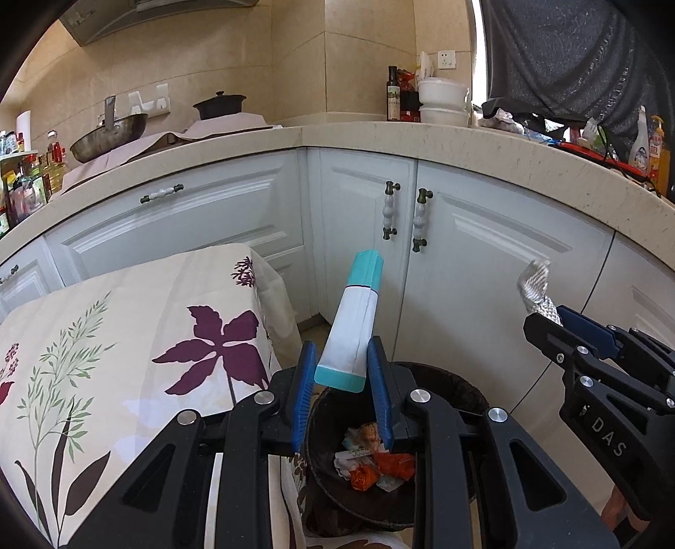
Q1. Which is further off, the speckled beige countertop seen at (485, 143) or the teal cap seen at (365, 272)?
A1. the speckled beige countertop

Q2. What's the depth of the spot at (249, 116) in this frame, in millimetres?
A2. about 677 millimeters

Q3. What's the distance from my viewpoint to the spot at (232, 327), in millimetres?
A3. about 228 millimeters

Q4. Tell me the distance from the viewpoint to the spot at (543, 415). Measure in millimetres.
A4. about 310 millimeters

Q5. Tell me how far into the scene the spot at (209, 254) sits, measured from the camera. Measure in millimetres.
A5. about 361 millimeters

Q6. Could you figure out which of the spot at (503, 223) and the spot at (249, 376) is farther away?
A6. the spot at (503, 223)

